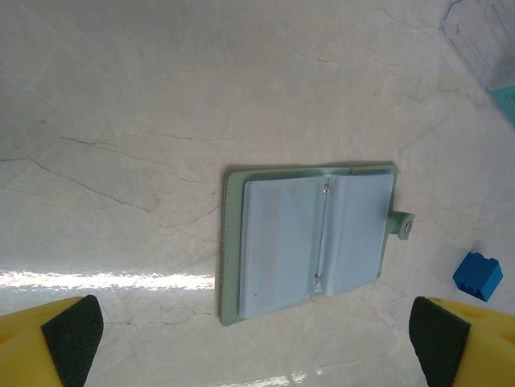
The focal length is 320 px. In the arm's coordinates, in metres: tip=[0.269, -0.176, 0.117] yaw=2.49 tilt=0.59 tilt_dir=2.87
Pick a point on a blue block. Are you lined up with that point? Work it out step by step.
Blue block: at (478, 276)
Spot straight below the gripper: (158, 221)
Offset right in the picture ≈ 0.342 m
Offset up in the picture ≈ -0.119 m
Picture right, in the arm's axes = (cos(yaw), sin(yaw)) = (cos(2.49), sin(2.49)) = (-0.795, 0.606)
Picture up, in the arm's axes = (-sin(yaw), cos(yaw)) = (-0.606, -0.795)
Move = offset right · picture right + offset up · picture up = 0.342 · (-0.795, 0.606) + (-0.119) · (-0.606, -0.795) = (-0.200, 0.302) m
Goal = tip + move = (0.269, -0.176) + (-0.200, 0.302) = (0.069, 0.126) m
Length of the move = √((-0.200)² + 0.302²) = 0.362 m
Lined up (within 0.02 m)? 0.362 ≥ 0.02, so no
